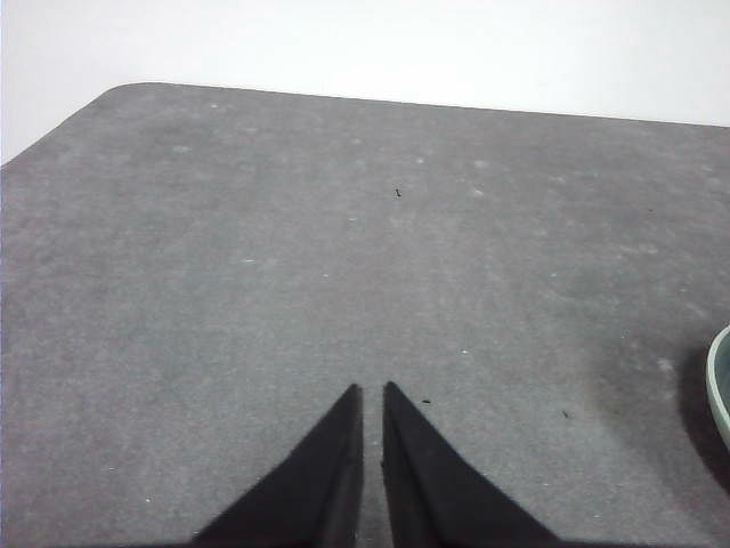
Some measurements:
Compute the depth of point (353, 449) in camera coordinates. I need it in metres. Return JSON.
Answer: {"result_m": 0.098}
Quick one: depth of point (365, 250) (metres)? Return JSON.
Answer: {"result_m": 0.386}
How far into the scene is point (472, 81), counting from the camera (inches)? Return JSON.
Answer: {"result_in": 27.4}
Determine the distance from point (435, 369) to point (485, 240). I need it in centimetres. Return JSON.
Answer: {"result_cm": 15.8}
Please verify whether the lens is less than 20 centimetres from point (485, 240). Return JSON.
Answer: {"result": false}
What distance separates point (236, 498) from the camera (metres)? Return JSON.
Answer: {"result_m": 0.217}
